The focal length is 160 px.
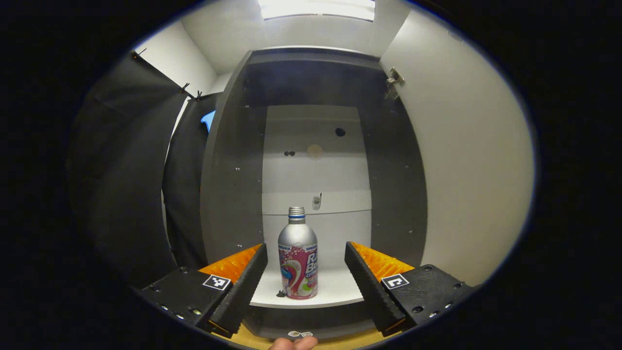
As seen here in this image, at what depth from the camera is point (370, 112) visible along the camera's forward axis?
42.3 cm

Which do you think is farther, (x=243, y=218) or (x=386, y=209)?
(x=386, y=209)

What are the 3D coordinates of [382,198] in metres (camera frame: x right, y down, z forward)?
(0.197, 0.070, 0.385)

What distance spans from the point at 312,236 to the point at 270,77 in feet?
1.421

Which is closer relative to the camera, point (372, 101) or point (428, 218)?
point (428, 218)

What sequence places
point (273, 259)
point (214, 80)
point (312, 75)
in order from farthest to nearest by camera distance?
point (214, 80) > point (273, 259) > point (312, 75)

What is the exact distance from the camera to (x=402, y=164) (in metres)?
0.290

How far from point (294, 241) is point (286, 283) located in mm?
97

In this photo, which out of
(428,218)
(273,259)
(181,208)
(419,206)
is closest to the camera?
(428,218)

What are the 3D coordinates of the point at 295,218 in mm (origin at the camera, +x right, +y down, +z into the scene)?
(-21, 71, 215)

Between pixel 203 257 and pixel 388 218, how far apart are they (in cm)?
82.1

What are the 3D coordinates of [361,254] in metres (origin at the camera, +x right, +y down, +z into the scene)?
(0.046, 0.081, 0.117)

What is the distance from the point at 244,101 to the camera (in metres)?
0.279

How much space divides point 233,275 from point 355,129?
1.825 feet

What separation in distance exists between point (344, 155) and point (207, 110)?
0.860 metres

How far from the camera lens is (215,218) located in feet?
0.566

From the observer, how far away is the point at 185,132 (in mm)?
652

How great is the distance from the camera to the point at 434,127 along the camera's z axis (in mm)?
179

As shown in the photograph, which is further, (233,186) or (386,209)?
(386,209)

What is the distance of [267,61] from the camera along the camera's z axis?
26.0cm

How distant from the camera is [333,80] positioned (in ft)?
1.179

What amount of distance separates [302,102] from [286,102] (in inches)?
2.20

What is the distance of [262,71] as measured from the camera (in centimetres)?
29.9
